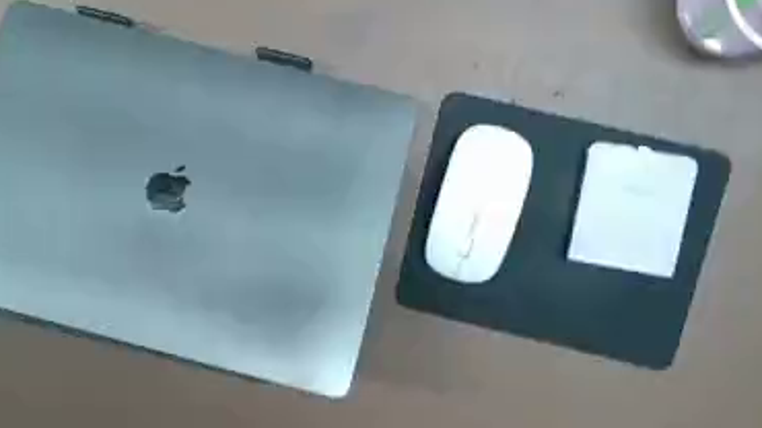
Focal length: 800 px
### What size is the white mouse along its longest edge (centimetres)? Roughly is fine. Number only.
11

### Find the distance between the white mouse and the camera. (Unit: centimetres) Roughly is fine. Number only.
55

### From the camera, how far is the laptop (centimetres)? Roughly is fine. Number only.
54

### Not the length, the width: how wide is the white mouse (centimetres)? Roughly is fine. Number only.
6

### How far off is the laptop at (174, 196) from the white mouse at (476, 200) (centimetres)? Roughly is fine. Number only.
21

